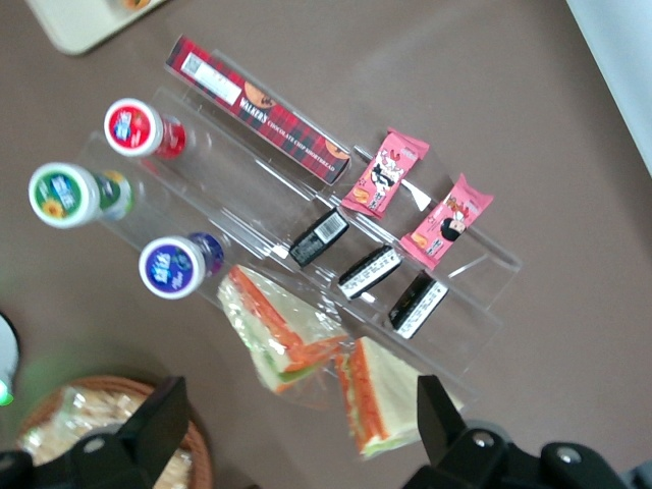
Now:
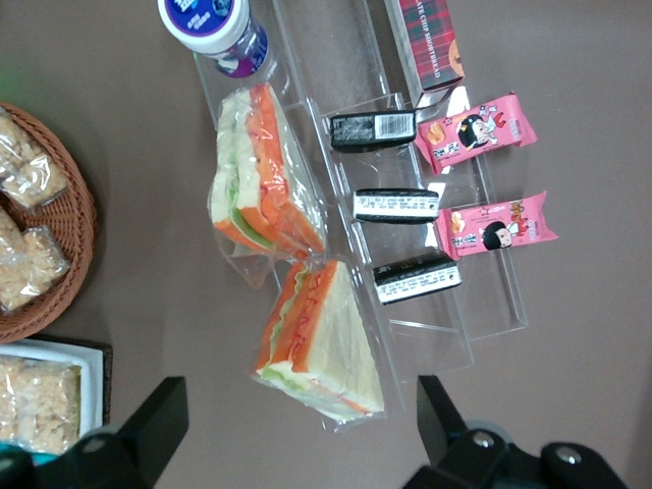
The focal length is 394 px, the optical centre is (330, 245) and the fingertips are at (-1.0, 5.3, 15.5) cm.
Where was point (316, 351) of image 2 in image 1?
[387, 417]
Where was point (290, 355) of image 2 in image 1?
[373, 430]
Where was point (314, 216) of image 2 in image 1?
[326, 328]
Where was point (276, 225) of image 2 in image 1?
[308, 359]
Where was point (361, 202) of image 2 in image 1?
[346, 287]
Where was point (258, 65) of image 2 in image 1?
[222, 259]
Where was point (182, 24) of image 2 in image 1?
[171, 289]
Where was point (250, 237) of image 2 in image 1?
[299, 377]
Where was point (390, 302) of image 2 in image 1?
[413, 334]
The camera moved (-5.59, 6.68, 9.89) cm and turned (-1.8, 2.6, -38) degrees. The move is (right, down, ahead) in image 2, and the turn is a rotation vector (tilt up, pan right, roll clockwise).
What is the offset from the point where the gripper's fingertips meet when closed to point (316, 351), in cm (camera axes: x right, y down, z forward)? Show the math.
Same point in image 1: (387, 417)
Lens distortion: small
Without the rotation = (387, 417) rotated by (1.8, -2.6, 38) degrees = (257, 396)
Parallax in x = 257 - 316 = -59 px
Pixels from centre = 257 - 330 = -73 px
Depth = (focal length × move right - pixels from centre × move ahead) / parallax = (394 × (-5.59) - (-73) × 9.89) / (-59) = (-2202.46 - (-721.97)) / (-59) = -1480.49 / (-59) = 25.1 cm
Right of the camera = (x - centre x) × depth / focal length = (316 - 330) × 25.1 / 394 = -0.9 cm
Down from the camera = (y - centre y) × depth / focal length = (351 - 245) × 25.1 / 394 = 6.8 cm
From the fingertips = (right, down, depth) - fingertips = (-0.9, 6.8, 25.1) - (-1.0, 5.3, 15.5) = (0.1, 1.5, 9.6) cm
If I closed now, would that point be between the fingertips? no
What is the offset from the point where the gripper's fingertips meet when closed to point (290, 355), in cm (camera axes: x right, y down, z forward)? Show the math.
Same point in image 1: (373, 430)
Lens distortion: small
Without the rotation = (373, 430) rotated by (1.8, -2.6, 38) degrees = (238, 398)
Parallax in x = 238 - 290 = -52 px
Pixels from centre = 238 - 330 = -92 px
Depth = (focal length × move right - pixels from centre × move ahead) / parallax = (394 × (-5.59) - (-92) × 9.89) / (-52) = (-2202.46 - (-909.88)) / (-52) = -1292.58 / (-52) = 24.9 cm
Right of the camera = (x - centre x) × depth / focal length = (290 - 330) × 24.9 / 394 = -2.5 cm
Down from the camera = (y - centre y) × depth / focal length = (355 - 245) × 24.9 / 394 = 7.0 cm
From the fingertips = (right, down, depth) - fingertips = (-2.5, 7.0, 24.9) - (-1.0, 5.3, 15.5) = (-1.5, 1.7, 9.4) cm
If I closed now, would that point be between the fingertips? no
